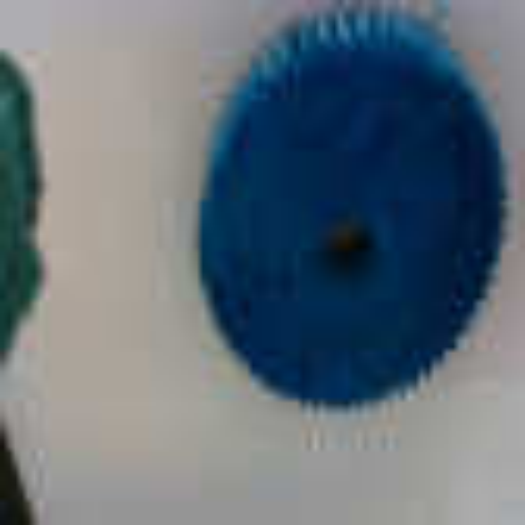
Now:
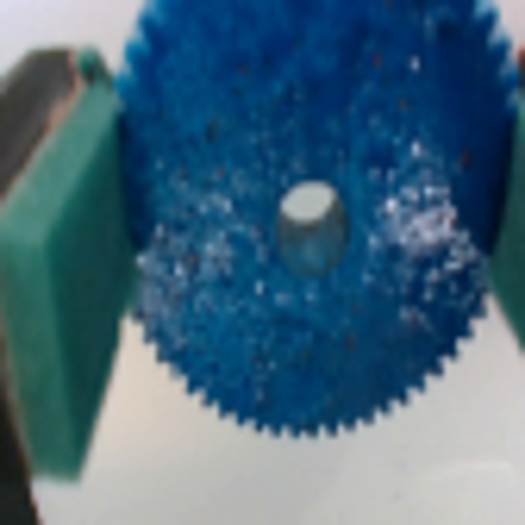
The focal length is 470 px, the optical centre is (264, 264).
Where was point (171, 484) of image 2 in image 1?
[101, 475]
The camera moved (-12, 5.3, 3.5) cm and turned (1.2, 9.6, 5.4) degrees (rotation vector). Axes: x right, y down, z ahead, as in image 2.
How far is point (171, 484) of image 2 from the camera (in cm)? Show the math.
Same point in image 1: (101, 475)
Lens distortion: too large to triangulate
Estimated depth ≈ 31.1 cm
